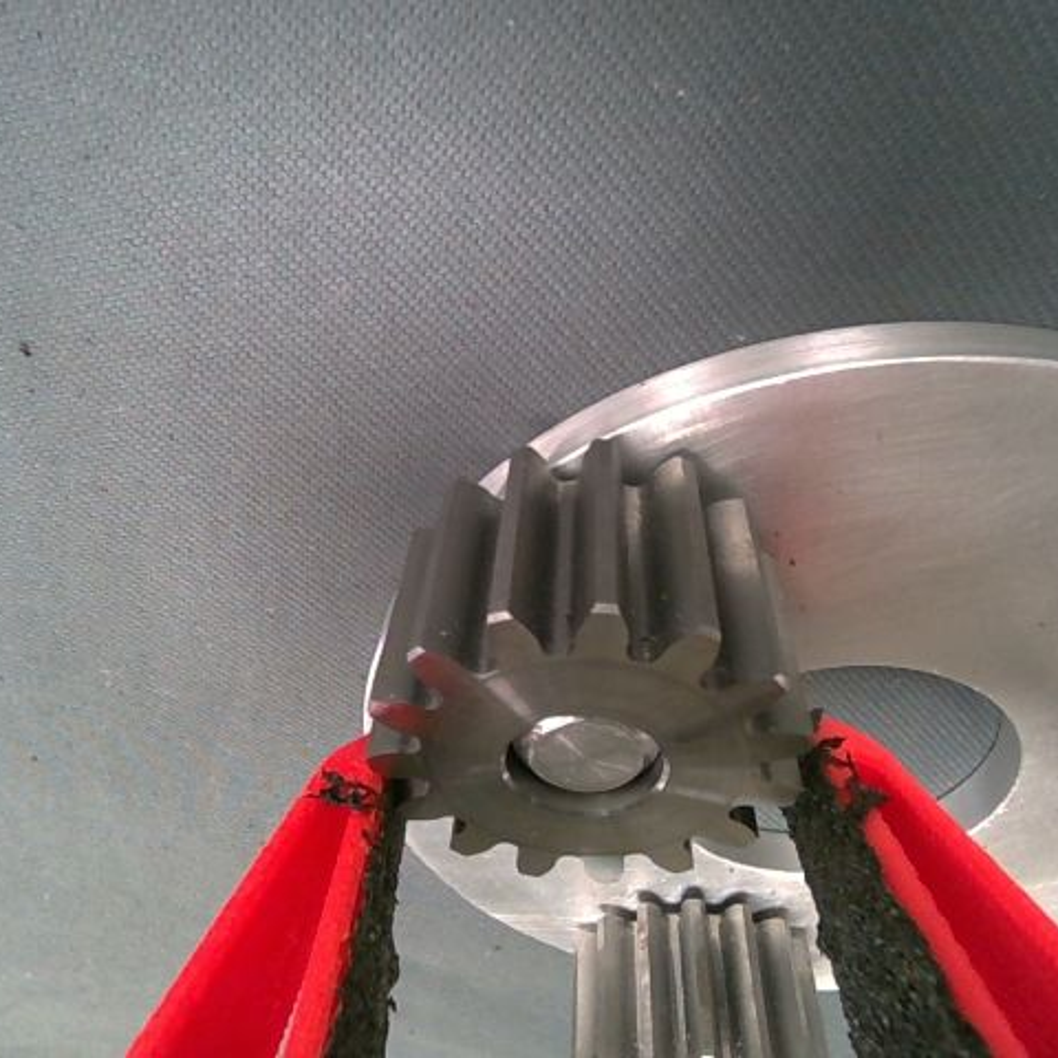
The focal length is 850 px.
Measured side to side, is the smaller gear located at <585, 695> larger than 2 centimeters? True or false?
true
